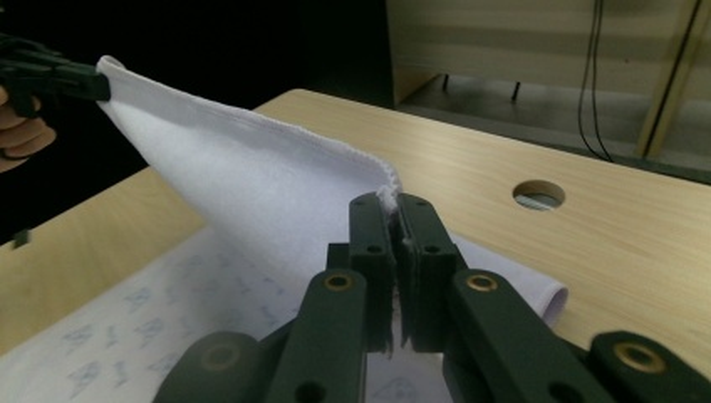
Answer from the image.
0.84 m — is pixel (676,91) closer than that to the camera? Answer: no
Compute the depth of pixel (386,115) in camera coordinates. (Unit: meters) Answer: Maybe 0.59 m.
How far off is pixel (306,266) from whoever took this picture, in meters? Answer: Roughly 0.13 m.
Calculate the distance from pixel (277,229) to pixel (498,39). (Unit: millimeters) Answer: roughly 1542 mm
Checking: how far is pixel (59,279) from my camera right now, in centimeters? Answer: 43 cm from the camera.
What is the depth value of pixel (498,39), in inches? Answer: It's 56 in away.
